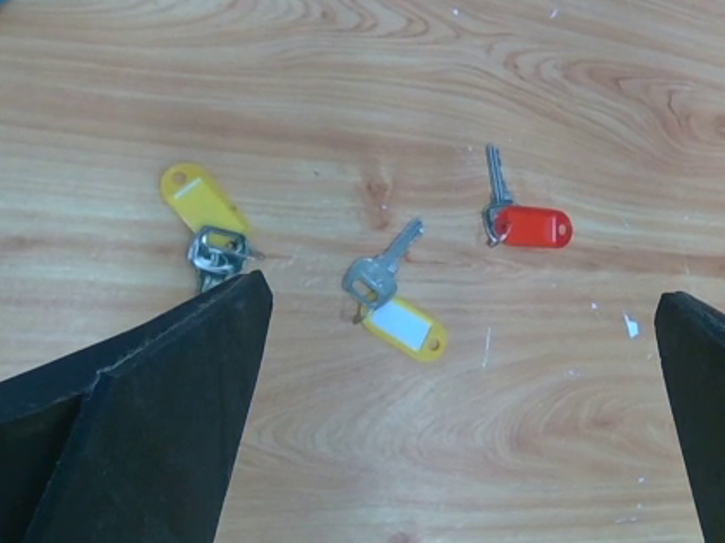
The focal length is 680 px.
(1) If the image were flipped vertically, which would be further left, the yellow tag at [192, 192] or the red-tagged key at [522, 226]?
Solution: the yellow tag
(2) Suppose the red-tagged key at [522, 226] moved straight down the image without any sideways drift. Would it end up in the left half of the frame?
Solution: no
(3) The yellow tag at [192, 192] is not as close as the yellow-tagged key at [403, 324] to which side edge of the photo, left or right?
Solution: right
